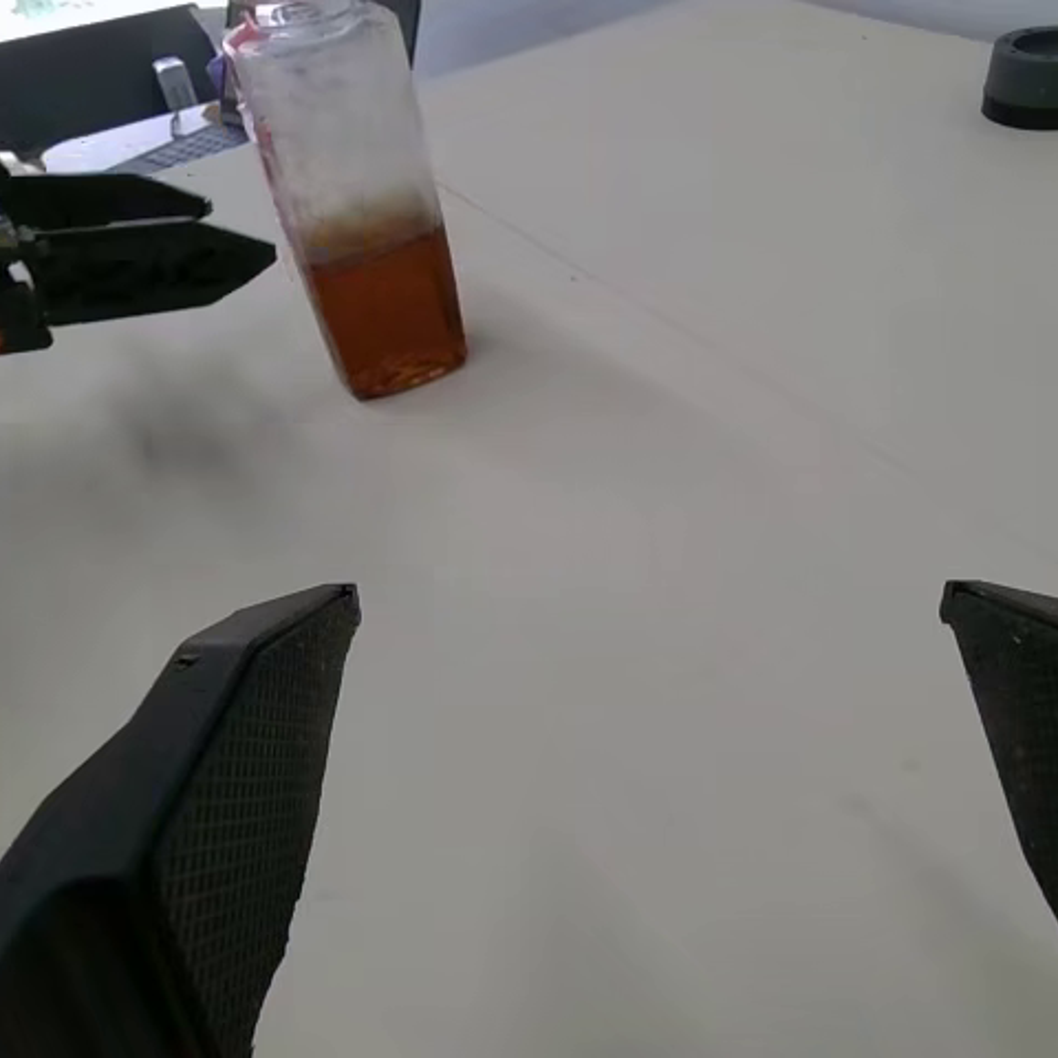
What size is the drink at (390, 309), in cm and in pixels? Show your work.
Actual size ≈ 5.7 cm
Opposite edges: (375, 252), (411, 386)
Size in pixels = √((411 − 375)² + (386 − 252)²) = 139 px
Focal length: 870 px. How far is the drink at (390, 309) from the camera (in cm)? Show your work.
Distance from the camera = focal length × actual size ÷ size in pixels = 870 × 5.7 ÷ 139 = 35.7 cm
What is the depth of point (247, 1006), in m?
0.069
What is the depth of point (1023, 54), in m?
0.462
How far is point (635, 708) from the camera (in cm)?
23.3
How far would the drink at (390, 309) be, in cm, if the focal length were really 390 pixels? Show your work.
Distance from the camera = focal length × actual size ÷ size in pixels = 390 × 5.7 ÷ 139 = 16.0 cm
